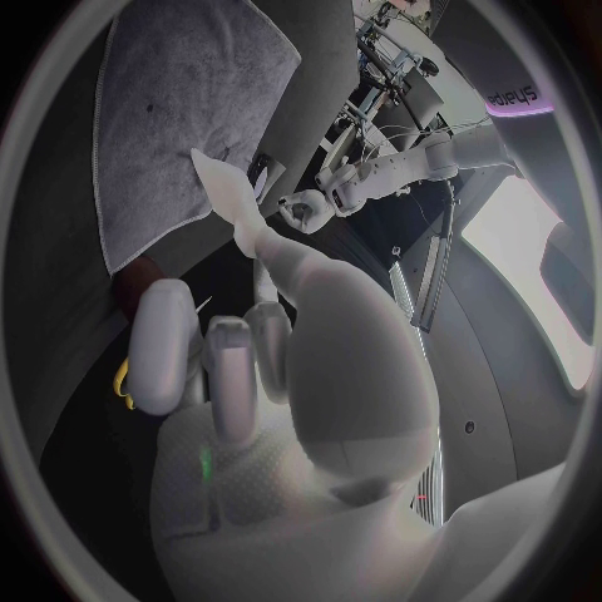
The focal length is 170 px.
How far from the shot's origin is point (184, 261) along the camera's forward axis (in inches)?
13.46

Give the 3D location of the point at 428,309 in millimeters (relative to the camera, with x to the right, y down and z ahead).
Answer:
(557, 30, 584)

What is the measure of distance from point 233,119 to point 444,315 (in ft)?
6.32

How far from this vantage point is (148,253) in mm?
216

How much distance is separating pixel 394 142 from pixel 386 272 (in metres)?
1.69

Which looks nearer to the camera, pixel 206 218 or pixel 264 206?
pixel 206 218

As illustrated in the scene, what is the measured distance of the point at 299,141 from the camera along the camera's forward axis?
17.62 inches

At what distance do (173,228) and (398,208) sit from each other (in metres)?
2.79

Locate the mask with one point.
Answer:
(230, 197)

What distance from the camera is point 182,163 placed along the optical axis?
176 millimetres

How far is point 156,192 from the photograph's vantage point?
16.3 centimetres

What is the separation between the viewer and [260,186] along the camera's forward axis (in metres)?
0.42

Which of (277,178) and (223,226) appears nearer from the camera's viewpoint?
(223,226)

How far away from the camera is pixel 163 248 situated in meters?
0.25

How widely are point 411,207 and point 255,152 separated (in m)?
2.73

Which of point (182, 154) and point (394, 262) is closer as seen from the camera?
point (182, 154)

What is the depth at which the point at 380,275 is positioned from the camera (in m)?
2.10

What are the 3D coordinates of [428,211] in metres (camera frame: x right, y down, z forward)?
(2.065, -1.121, 2.022)
